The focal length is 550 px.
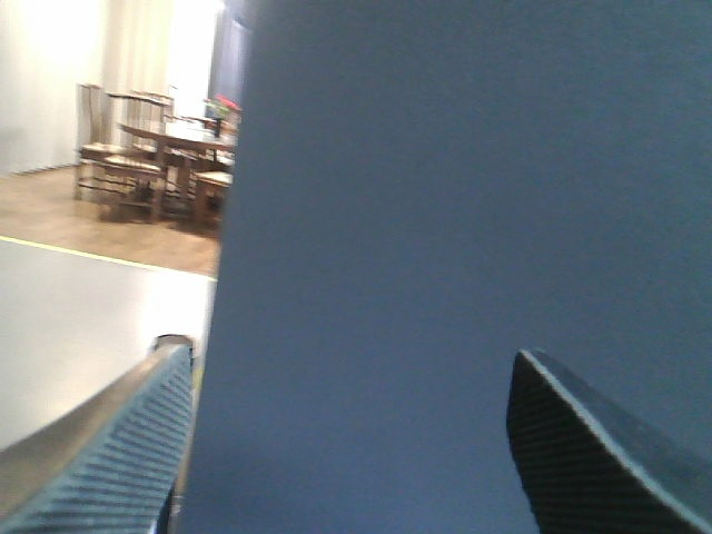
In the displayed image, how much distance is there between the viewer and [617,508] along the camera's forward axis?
76 mm

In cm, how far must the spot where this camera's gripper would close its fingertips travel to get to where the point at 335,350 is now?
27.7

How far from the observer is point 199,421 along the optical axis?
414 millimetres

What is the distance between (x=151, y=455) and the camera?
0.319 ft

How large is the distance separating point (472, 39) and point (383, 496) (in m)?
0.331

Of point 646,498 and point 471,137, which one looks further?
point 471,137

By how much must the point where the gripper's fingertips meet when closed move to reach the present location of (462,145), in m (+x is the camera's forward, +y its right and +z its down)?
(0.215, 0.065, -0.094)

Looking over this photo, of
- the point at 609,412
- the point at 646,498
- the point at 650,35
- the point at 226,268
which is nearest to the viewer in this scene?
the point at 646,498

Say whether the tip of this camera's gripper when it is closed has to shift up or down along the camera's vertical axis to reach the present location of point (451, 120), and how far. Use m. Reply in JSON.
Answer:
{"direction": "up", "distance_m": 0.108}

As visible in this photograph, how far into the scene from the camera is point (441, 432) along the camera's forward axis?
40.1 centimetres

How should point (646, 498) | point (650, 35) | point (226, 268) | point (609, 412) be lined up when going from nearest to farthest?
1. point (646, 498)
2. point (609, 412)
3. point (650, 35)
4. point (226, 268)

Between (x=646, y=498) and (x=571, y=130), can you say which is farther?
(x=571, y=130)

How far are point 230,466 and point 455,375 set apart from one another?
189 millimetres

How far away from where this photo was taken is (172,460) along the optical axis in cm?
10.7

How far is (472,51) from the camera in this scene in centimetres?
32.4

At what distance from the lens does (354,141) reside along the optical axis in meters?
0.345

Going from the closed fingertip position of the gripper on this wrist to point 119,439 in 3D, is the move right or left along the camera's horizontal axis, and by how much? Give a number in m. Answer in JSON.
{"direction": "left", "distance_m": 0.035}

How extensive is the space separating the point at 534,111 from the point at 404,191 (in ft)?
0.295

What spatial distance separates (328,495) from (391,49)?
328 mm

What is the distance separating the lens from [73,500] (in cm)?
7.0

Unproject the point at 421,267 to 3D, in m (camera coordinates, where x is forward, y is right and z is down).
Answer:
(0.361, 0.044, 0.012)

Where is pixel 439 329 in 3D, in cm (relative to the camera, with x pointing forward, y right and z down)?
(37.4, 5.8, 5.5)

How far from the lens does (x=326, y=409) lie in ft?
1.344

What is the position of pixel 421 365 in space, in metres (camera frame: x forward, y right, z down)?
(0.386, 0.047, 0.081)

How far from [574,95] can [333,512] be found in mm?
344

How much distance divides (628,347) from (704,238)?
0.081 meters

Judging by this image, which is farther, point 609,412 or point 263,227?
point 263,227
